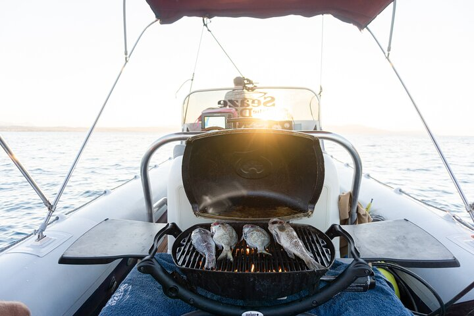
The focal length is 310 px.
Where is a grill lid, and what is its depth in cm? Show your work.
Position in the image: (253, 174)
Edges: (182, 174), (323, 173)
Apparent span = √((323 - 182)² + (174 - 173)²) = 141 px
Real span ≈ 48.7 cm
Distance = focal length × real span / apparent span = 310 × 48.7 / 141 = 107.1 cm
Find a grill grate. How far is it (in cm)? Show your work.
Position in the image: (259, 259)
Edges: (176, 259), (329, 250)
Apparent span = √((329 - 176)² + (259 - 250)²) = 153 px
Real span ≈ 44.9 cm
Distance = focal length × real span / apparent span = 310 × 44.9 / 153 = 91.0 cm
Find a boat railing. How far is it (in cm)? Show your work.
Position in the image: (189, 134)
Edges: (140, 166), (361, 166)
Apparent span = 361 - 140 = 221 px
Real span ≈ 75.6 cm
Distance = focal length × real span / apparent span = 310 × 75.6 / 221 = 106.0 cm
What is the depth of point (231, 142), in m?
1.03
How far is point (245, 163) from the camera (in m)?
1.08
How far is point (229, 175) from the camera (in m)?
1.10
